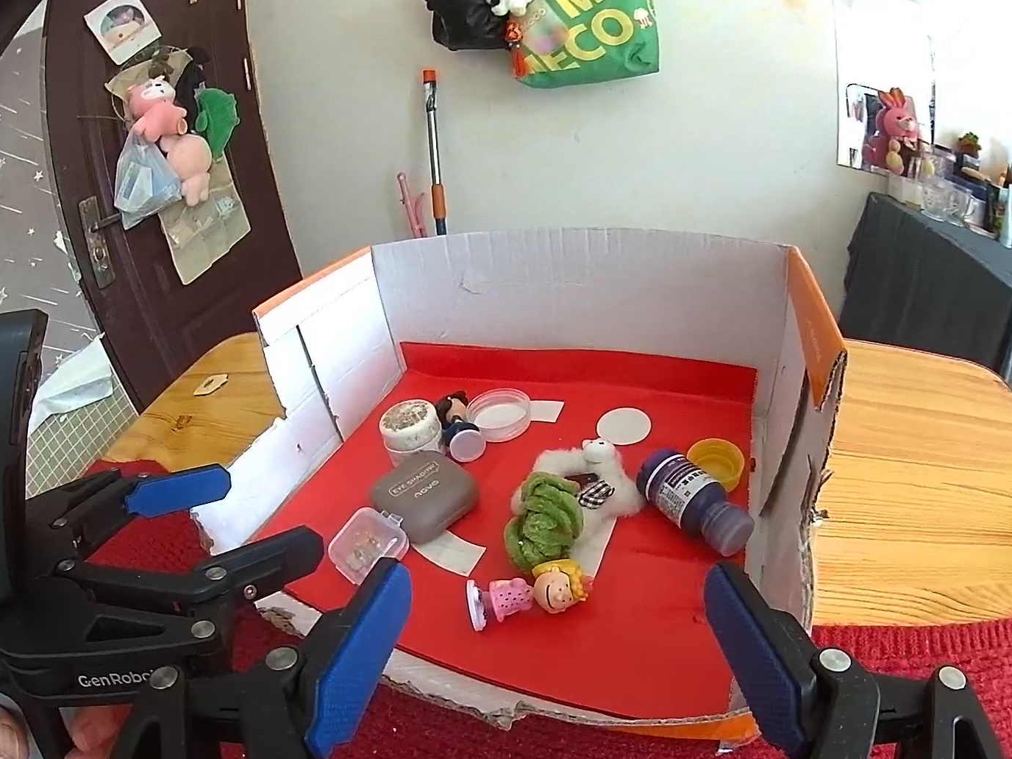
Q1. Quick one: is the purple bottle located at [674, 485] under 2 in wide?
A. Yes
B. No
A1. A

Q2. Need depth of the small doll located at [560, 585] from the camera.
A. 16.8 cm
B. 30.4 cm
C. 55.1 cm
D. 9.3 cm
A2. A

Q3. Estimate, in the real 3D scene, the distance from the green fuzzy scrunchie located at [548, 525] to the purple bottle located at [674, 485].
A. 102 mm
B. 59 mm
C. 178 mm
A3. B

